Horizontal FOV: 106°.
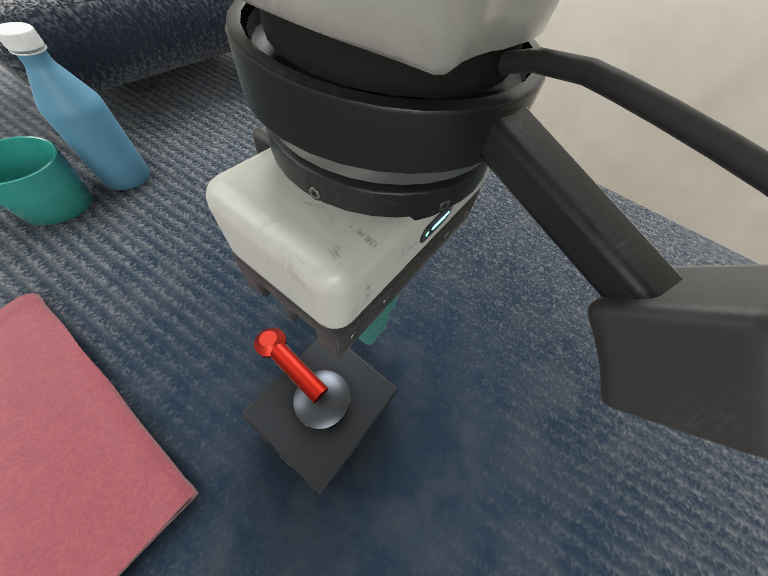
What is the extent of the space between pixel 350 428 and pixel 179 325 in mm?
241

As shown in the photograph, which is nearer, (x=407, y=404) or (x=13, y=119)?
(x=407, y=404)

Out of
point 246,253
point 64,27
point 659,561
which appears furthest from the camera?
point 64,27

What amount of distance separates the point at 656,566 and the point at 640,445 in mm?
103

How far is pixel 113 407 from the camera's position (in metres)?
0.27

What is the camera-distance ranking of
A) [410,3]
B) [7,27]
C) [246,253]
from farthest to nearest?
[7,27] → [246,253] → [410,3]

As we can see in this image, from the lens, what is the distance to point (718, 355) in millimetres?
41

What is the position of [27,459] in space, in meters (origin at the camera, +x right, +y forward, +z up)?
(-0.309, 0.249, -0.149)

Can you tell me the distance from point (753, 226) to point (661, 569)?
1827mm

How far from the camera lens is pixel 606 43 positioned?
1214mm

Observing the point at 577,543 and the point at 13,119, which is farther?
the point at 13,119

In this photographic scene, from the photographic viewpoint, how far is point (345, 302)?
0.231 feet

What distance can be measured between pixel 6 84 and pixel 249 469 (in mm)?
836

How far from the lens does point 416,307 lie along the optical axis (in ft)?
1.24

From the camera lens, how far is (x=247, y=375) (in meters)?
0.31

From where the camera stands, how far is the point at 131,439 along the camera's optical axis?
0.26m

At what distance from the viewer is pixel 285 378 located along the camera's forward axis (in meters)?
0.25

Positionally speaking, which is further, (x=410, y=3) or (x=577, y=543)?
(x=577, y=543)

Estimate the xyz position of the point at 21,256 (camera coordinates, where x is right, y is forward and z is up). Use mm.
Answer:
(-451, 357, 39)

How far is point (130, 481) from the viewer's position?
0.25m

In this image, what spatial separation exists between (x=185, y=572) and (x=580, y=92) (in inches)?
77.00

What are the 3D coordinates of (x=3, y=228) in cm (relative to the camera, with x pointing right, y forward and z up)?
(-49.7, 37.5, 7.8)

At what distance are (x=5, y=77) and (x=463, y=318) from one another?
0.94 metres
